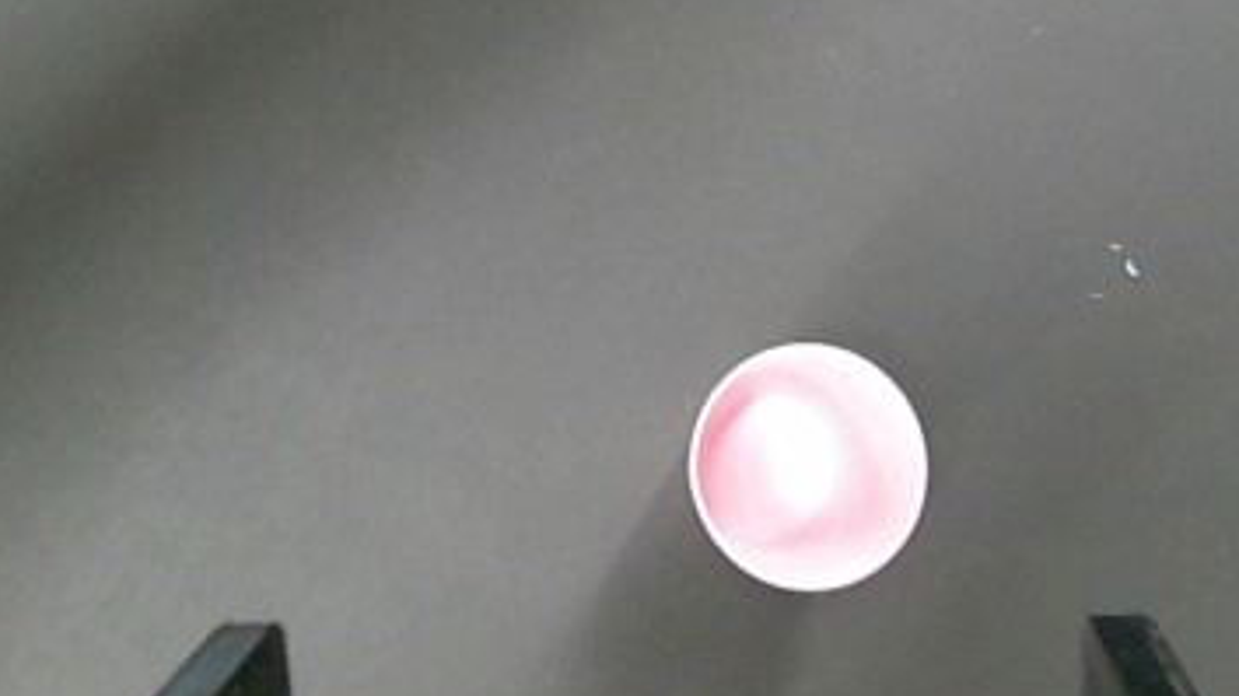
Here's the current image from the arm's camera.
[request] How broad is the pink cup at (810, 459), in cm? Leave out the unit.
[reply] 7.5
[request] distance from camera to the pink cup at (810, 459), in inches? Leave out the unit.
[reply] 17.8
